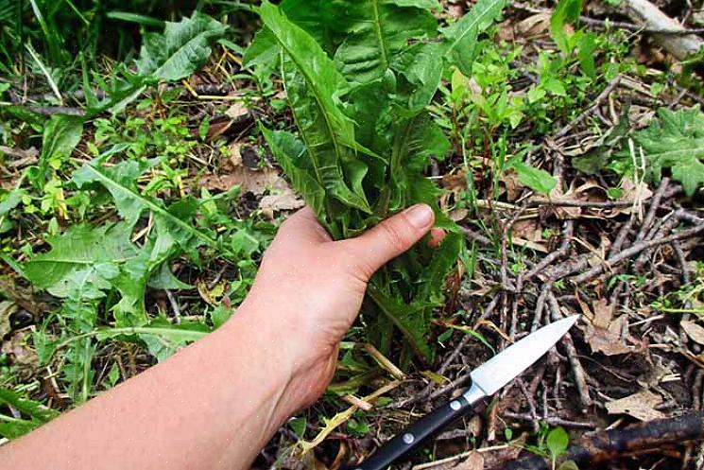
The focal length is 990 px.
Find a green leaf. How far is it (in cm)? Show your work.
Position in the image: (131, 196)
Edge pixels: (86, 164), (216, 247)
Span in pixels = √((216 − 86)² + (247 − 164)²) = 154 px
Physical span ≈ 11.8 cm
Distance from the camera = focal length × physical span ÷ span in pixels = 990 × 11.8 ÷ 154 = 75.9 cm
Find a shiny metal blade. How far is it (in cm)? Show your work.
Position in the image: (519, 356)
Edge pixels: (468, 391), (578, 315)
Span in pixels = √((578 − 468)² + (391 − 315)²) = 134 px
Physical span ≈ 8.9 cm
Distance from the camera = focal length × physical span ÷ span in pixels = 990 × 8.9 ÷ 134 = 65.8 cm
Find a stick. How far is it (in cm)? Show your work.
Position in the image: (572, 356)
Edge pixels: (550, 292), (588, 408)
Span in pixels = √((588 − 550)² + (408 − 292)²) = 122 px
Physical span ≈ 8.2 cm
Distance from the camera = focal length × physical span ÷ span in pixels = 990 × 8.2 ÷ 122 = 66.5 cm
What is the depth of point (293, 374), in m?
0.607
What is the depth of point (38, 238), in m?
0.816
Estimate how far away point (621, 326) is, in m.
0.687
